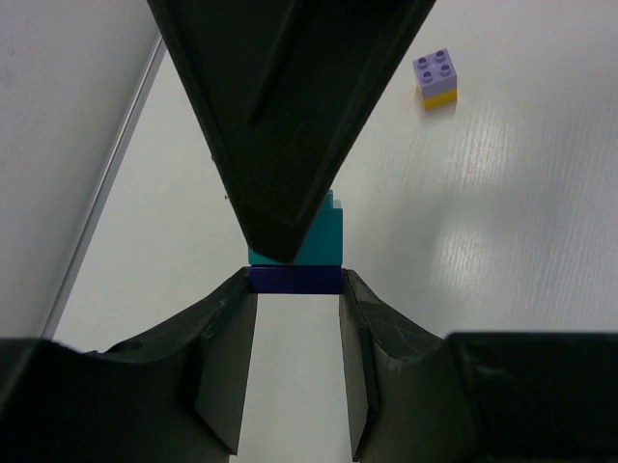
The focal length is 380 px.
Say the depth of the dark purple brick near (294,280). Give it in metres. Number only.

0.127

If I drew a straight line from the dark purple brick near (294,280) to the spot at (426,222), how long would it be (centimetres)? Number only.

24.2

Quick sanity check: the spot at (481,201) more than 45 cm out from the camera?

no

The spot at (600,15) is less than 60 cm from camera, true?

yes

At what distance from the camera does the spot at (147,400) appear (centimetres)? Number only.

5.3

